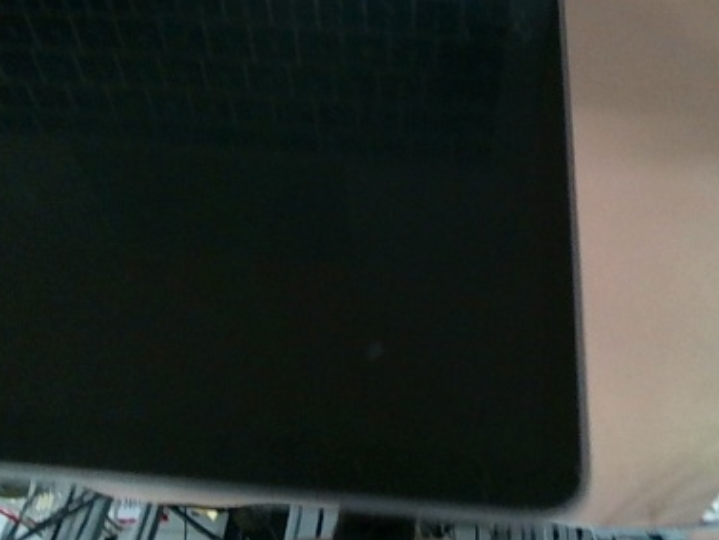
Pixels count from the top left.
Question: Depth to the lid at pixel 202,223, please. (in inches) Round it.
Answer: 7 inches.

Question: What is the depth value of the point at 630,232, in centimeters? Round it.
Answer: 36 centimeters.

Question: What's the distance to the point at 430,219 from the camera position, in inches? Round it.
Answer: 7 inches.

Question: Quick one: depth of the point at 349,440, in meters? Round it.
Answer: 0.14 meters.

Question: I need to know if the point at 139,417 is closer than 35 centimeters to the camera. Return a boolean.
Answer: True

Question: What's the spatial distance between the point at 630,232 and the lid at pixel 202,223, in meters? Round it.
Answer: 0.26 meters.

